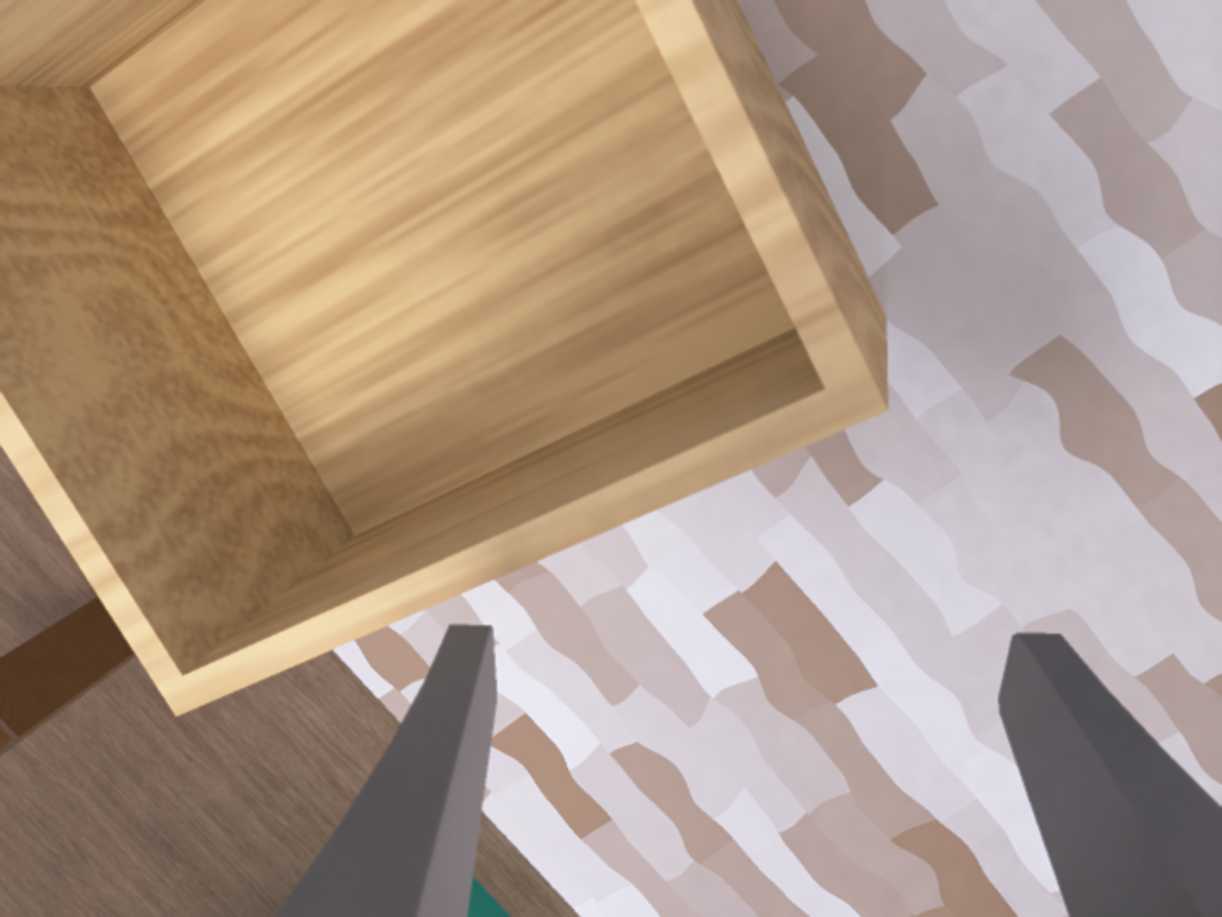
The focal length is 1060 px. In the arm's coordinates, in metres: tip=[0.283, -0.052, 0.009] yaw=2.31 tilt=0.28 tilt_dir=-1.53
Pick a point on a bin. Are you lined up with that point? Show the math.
Bin: pixel (396, 299)
Spot straight below the gripper: (793, 475)
Error right in the image ≈ -0.080 m
Error up in the image ≈ 0.031 m
Image right, in the arm's axes = (cos(yaw), sin(yaw)) = (cos(2.31), sin(2.31)) = (-0.674, 0.739)
Image up, in the arm's axes = (-sin(yaw), cos(yaw)) = (-0.739, -0.674)
Move = error right × image right + error up × image up = -0.080 × (-0.674, 0.739) + 0.031 × (-0.739, -0.674) = (0.031, -0.080) m
Goal = tip + move = (0.283, -0.052) + (0.031, -0.080) = (0.314, -0.132) m
Distance to move = √(0.031² + (-0.080)²) = 0.086 m
Lined up (within 0.02 m)? 0.086 ≥ 0.02, so no
